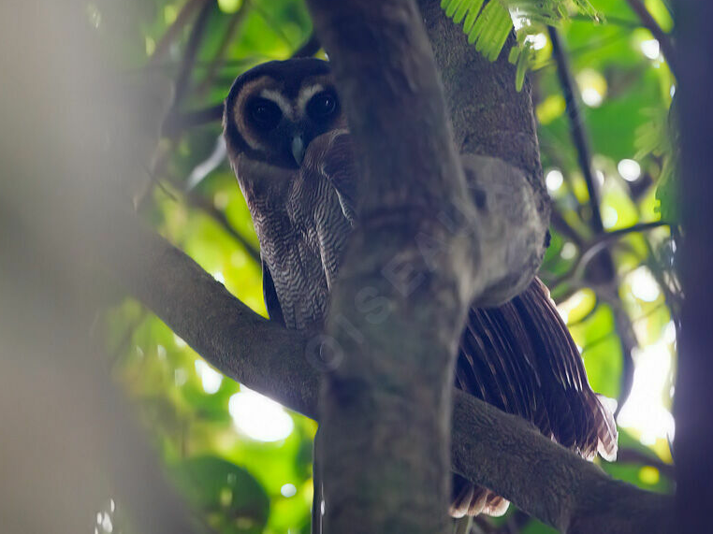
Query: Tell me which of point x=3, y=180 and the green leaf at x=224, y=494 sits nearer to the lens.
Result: point x=3, y=180
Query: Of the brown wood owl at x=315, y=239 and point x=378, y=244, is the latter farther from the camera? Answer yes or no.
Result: No.
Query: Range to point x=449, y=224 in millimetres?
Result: 722
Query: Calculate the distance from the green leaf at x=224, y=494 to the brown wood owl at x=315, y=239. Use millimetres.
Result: 243
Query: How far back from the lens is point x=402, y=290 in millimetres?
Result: 701
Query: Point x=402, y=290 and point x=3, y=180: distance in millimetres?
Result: 244
